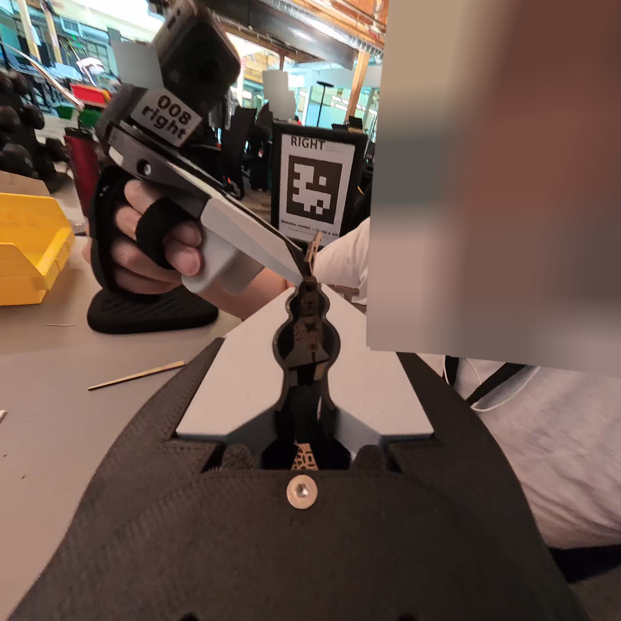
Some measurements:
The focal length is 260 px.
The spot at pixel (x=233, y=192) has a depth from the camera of 230 cm.
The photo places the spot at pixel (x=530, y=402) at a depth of 23 cm.
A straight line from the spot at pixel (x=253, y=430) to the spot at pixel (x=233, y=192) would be 256 cm long.
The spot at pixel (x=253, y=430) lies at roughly 7 cm from the camera.
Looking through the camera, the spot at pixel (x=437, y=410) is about 7 cm away.
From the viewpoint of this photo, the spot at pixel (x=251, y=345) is 9 cm away.
